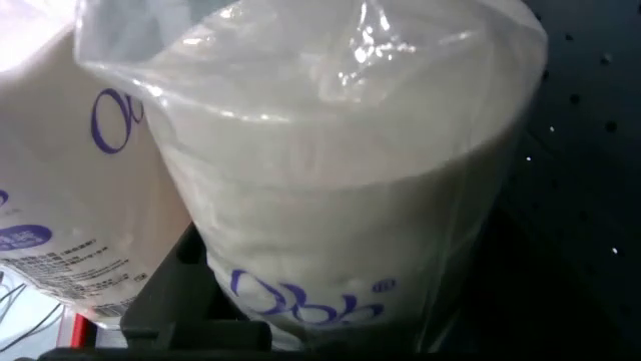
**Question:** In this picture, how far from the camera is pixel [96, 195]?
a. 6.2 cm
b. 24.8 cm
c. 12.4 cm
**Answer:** c. 12.4 cm

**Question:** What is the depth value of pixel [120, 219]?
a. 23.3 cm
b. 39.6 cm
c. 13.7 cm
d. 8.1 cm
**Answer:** c. 13.7 cm

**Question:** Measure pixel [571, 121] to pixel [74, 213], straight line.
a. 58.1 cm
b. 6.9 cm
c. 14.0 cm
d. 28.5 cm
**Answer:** d. 28.5 cm

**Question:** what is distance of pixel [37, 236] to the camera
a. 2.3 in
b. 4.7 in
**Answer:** b. 4.7 in

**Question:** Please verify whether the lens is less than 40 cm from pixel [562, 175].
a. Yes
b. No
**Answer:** a. Yes

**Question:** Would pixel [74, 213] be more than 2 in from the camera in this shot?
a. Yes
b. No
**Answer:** a. Yes

